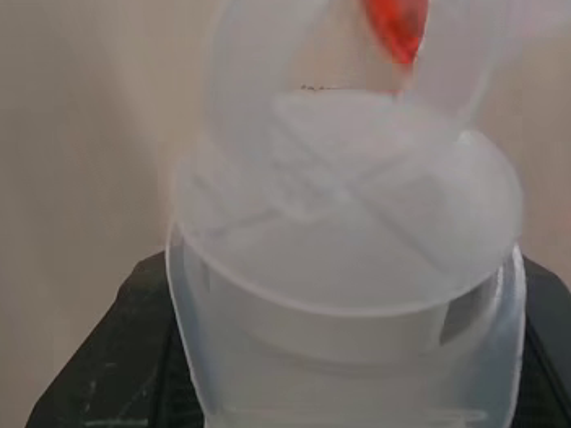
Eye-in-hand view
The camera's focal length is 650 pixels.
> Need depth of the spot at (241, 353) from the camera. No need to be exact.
Roughly 3 inches
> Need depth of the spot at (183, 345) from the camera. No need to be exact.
Roughly 3 inches
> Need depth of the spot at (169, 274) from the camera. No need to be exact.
Roughly 3 inches
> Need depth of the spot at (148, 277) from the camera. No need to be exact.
Roughly 3 inches
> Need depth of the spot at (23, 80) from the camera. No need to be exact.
Roughly 5 inches
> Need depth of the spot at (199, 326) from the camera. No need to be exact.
Roughly 3 inches
